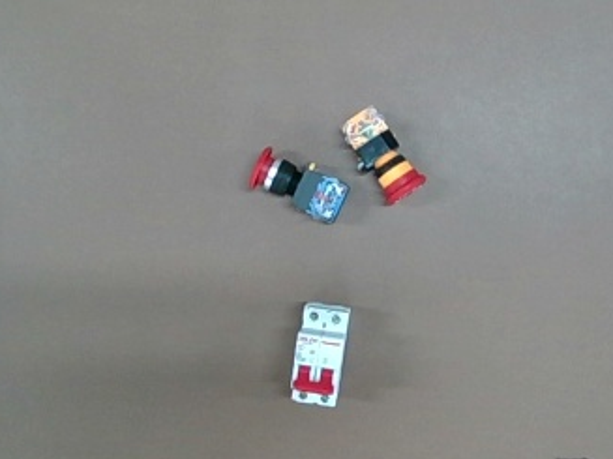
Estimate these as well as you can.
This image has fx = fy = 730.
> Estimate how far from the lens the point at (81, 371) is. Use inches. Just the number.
25.5
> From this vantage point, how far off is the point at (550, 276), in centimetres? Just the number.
59.8
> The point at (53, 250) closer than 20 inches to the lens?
No.
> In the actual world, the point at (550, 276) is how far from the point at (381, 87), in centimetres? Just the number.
21.5
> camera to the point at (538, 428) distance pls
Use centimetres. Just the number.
60.5
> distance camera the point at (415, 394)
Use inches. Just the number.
24.3
